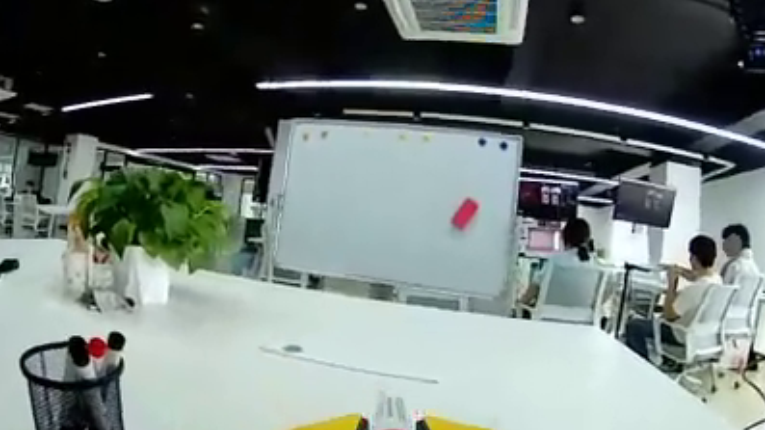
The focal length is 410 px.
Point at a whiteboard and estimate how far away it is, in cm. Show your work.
Pixel: (370, 197)
Edge pixels: (276, 197), (514, 216)
Span in pixels = sqrt((514 - 276)**2 + (216 - 197)**2) = 239 px
Physical span ~ 90.8 cm
Distance from the camera = focal length * physical span / span in pixels = 410 * 90.8 / 239 = 155.8 cm
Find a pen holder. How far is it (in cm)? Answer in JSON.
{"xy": [79, 419], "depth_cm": 20.5}
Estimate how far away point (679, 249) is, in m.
4.74
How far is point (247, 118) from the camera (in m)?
5.01
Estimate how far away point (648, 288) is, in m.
2.99
